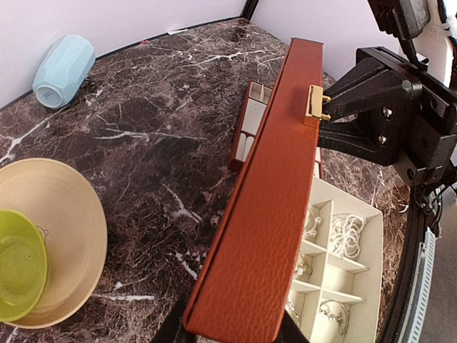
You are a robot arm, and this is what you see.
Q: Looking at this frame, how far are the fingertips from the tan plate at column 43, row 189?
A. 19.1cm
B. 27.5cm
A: B
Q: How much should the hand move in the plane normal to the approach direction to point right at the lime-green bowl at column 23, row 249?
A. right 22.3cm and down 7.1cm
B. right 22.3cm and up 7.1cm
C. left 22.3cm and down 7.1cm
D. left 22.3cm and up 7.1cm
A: C
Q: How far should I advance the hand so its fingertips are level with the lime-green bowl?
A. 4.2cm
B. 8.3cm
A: B
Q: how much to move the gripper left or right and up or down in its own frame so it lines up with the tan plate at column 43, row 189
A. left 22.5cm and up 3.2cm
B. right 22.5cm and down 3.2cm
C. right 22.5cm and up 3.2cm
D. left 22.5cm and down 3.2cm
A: D
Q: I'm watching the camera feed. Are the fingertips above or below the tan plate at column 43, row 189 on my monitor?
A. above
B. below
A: B
